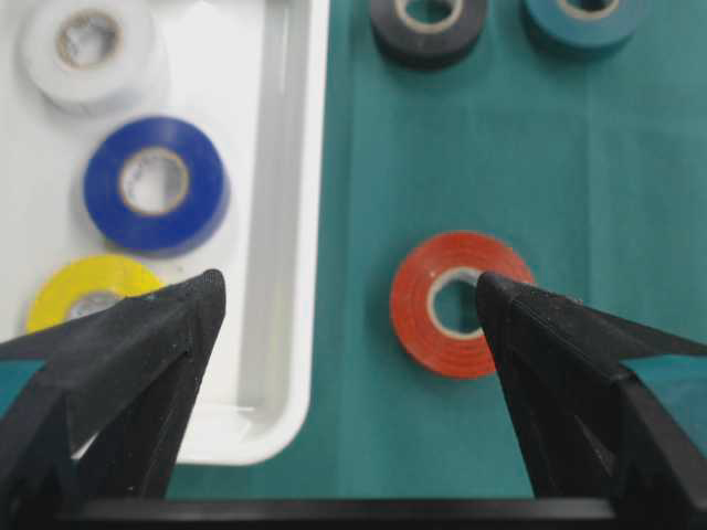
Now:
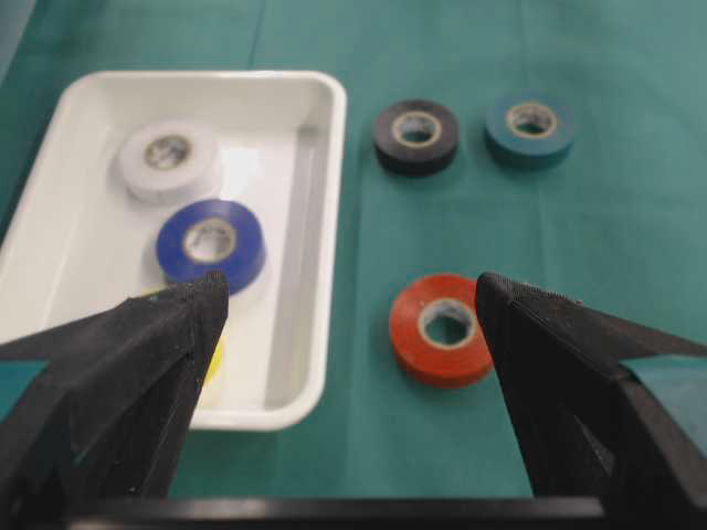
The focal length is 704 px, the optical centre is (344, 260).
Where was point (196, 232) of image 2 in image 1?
[136, 163]
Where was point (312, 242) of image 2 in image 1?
[289, 180]
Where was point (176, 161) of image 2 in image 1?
[101, 53]
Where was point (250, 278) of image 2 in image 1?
[210, 232]
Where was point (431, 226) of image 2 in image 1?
[445, 149]
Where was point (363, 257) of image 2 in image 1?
[357, 195]
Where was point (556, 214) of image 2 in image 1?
[609, 131]
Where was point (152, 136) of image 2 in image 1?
[65, 12]
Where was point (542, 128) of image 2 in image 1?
[601, 2]
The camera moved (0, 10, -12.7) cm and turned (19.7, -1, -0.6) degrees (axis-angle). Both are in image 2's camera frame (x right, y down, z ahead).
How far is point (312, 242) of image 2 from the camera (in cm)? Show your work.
Match in image 1: (289, 180)
Lens distortion: small
With the camera's turn undone = (289, 180) rotated by (-19.7, 1, 0.6) degrees = (300, 425)
Parallax in y = 425 - 242 = 183 px
Pixels from centre = 425 - 260 = 165 px
Depth = (focal length * move down - pixels from centre * move ahead) / parallax = (704 * 10 - 165 * (-12.7)) / 183 = (7040 - (-2095.5)) / 183 = 9135.5 / 183 = 49.9 cm
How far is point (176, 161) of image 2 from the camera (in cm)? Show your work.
Match in image 1: (101, 53)
Lens distortion: small
With the camera's turn undone = (101, 53) rotated by (-19.7, 1, 0.6) degrees = (125, 299)
Parallax in y = 299 - 161 = 138 px
Pixels from centre = 299 - 260 = 39 px
Depth = (focal length * move down - pixels from centre * move ahead) / parallax = (704 * 10 - 39 * (-12.7)) / 138 = (7040 - (-495.3)) / 138 = 7535.3 / 138 = 54.6 cm
